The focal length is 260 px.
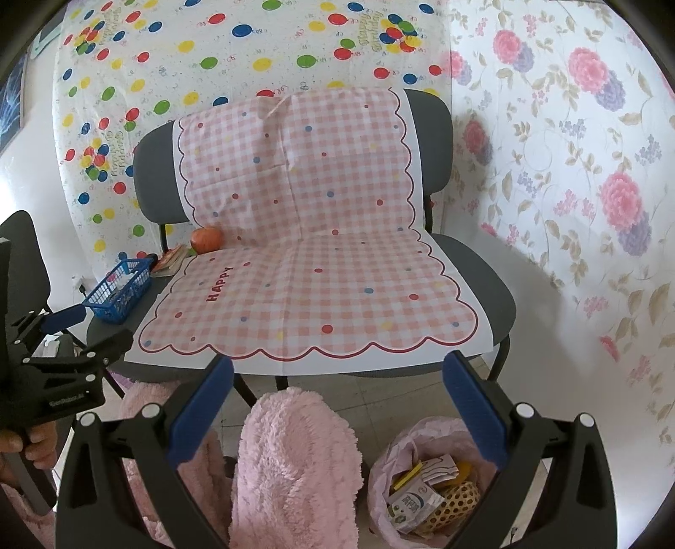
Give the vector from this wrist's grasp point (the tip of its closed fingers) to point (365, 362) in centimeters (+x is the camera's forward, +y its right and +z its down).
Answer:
(18.9, 3.5, 6.1)

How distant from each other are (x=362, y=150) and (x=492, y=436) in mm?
570

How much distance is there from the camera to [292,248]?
0.542 m

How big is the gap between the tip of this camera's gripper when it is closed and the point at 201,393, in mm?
72

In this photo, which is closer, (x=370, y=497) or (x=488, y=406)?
(x=488, y=406)

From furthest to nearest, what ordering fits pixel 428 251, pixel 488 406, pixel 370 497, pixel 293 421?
1. pixel 428 251
2. pixel 370 497
3. pixel 293 421
4. pixel 488 406

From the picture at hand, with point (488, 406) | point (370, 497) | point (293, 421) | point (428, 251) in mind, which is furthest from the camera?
point (428, 251)

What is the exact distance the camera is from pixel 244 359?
32.5cm

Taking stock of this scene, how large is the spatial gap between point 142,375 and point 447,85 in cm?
107.4

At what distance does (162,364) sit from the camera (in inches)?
12.16

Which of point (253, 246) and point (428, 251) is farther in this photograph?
point (253, 246)

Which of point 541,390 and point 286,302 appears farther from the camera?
point 541,390

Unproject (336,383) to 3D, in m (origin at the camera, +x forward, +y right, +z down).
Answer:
(0.785, -0.001, 0.311)

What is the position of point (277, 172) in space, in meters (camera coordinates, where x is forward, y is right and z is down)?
(0.526, -0.131, -0.248)

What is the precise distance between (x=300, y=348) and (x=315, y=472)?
16.2 cm

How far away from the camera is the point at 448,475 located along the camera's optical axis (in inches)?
13.74

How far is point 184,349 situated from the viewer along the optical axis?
1.058 ft

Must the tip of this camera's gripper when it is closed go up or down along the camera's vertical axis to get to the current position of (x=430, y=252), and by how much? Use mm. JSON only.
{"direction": "up", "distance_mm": 102}

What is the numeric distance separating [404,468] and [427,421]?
0.398 feet

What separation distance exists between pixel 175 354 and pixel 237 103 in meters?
0.539

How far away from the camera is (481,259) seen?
1.509ft

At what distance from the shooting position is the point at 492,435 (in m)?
0.061

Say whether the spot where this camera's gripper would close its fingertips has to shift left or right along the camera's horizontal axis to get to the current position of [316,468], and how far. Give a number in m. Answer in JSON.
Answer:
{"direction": "left", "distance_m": 0.022}

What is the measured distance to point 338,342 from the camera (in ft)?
1.093

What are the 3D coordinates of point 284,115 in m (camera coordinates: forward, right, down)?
(0.478, -0.114, -0.373)

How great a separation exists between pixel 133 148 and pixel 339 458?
0.897 meters

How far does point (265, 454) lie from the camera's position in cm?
22.4
